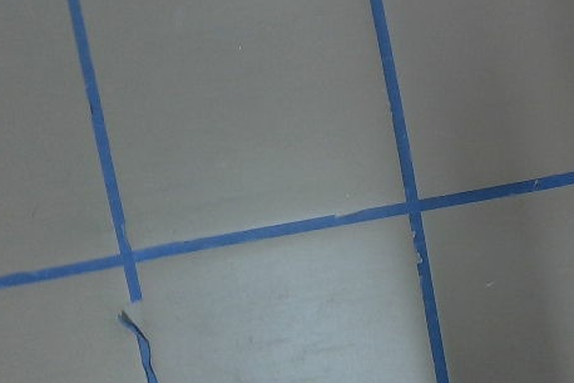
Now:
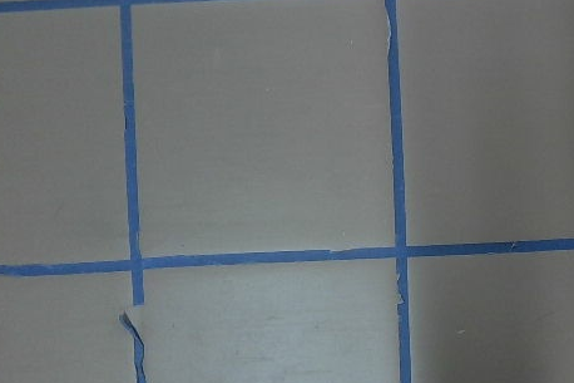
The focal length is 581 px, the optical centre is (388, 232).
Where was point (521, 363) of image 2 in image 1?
[559, 310]
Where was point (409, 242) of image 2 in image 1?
[420, 195]
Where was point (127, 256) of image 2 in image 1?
[116, 251]
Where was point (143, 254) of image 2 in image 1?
[133, 246]
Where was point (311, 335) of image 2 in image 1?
[327, 310]
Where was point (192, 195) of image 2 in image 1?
[176, 175]
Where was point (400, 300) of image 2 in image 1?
[419, 259]
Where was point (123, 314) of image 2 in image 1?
[121, 313]
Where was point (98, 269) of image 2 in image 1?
[88, 269]
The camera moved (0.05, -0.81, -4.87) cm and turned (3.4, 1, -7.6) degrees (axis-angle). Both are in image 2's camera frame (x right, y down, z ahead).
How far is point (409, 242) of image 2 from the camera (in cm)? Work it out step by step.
Match in image 1: (420, 195)
Lens distortion: small
Corrected for the turn = (420, 195) rotated by (-3.4, -1, 7.6) degrees = (412, 233)
Parallax in y = 233 - 242 = -9 px, too small to triangulate
Depth: about 52.3 cm
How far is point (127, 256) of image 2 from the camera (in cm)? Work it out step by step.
Match in image 1: (116, 251)
Lens distortion: small
Corrected for the turn = (116, 251) rotated by (-3.4, -1, 7.6) degrees = (101, 249)
Parallax in x = 101 - 127 = -26 px
Pixels from centre = 101 - 388 = -287 px
Depth = (focal length * move right - pixels from centre * move ahead) / parallax = (581 * 0.05 - (-287) * (-4.87)) / (-26) = (29.05 - 1397.69) / (-26) = -1368.64 / (-26) = 52.6 cm
